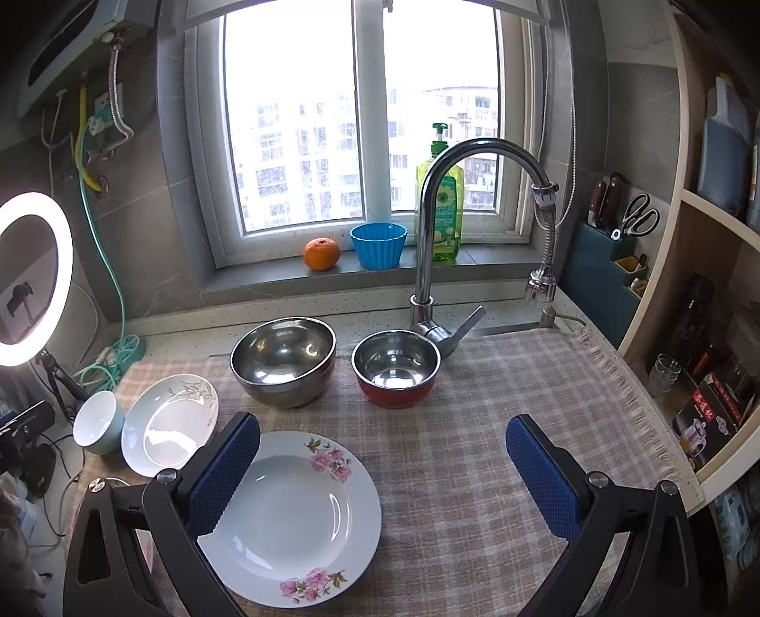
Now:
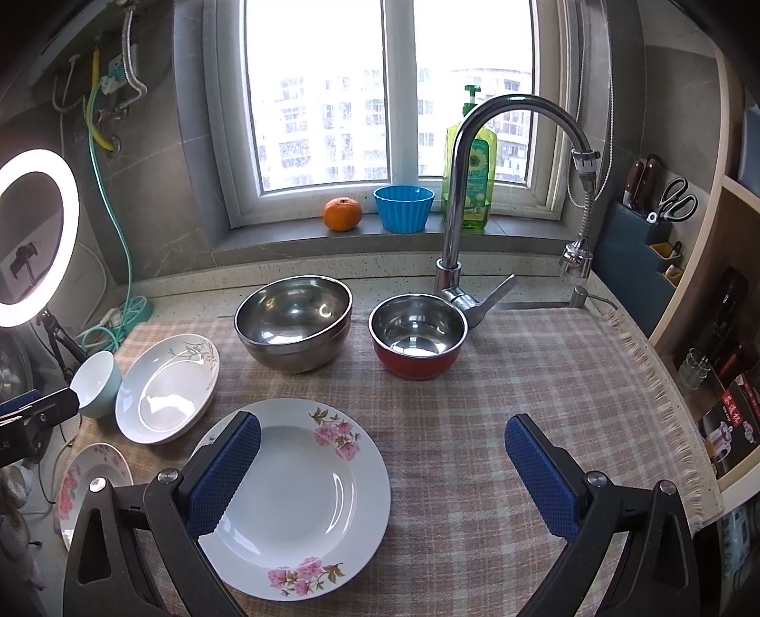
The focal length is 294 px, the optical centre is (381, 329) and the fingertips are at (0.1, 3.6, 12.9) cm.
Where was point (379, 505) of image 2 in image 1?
[371, 519]
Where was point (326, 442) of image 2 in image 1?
[321, 468]
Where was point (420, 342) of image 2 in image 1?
[399, 374]
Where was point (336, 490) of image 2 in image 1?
[332, 508]
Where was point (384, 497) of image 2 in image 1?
[375, 512]
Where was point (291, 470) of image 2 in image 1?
[290, 494]
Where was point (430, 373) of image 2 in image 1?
[409, 401]
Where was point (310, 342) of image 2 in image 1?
[301, 381]
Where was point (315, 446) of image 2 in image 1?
[311, 472]
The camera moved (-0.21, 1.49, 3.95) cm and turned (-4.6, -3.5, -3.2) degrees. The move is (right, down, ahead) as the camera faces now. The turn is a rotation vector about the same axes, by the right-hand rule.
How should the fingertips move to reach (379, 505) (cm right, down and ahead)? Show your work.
Same point in image 1: (371, 519)
Lens distortion: too large to triangulate
Estimated depth ≈ 21.0 cm
Right of the camera ≈ -0.2 cm
Down from the camera ≈ 14.5 cm
Offset = (right, down, depth) − fingertips = (-0.2, 14.5, 21.0) − (0.1, 3.6, 12.9) = (-0.3, 10.9, 8.1) cm
Would closing now pinch that exact spot? no
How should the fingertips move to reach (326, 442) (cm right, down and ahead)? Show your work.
Same point in image 1: (321, 468)
Lens distortion: small
With the camera's turn undone = (321, 468) rotated by (4.6, 3.5, 3.2) degrees = (334, 436)
Shift in x = 334 − 326 = 8 px, too small to triangulate
Estimated depth ≈ 26.3 cm
Right of the camera ≈ -5.3 cm
Down from the camera ≈ 10.8 cm
Offset = (right, down, depth) − fingertips = (-5.3, 10.8, 26.3) − (0.1, 3.6, 12.9) = (-5.4, 7.2, 13.4) cm
Would closing now pinch that exact spot? no
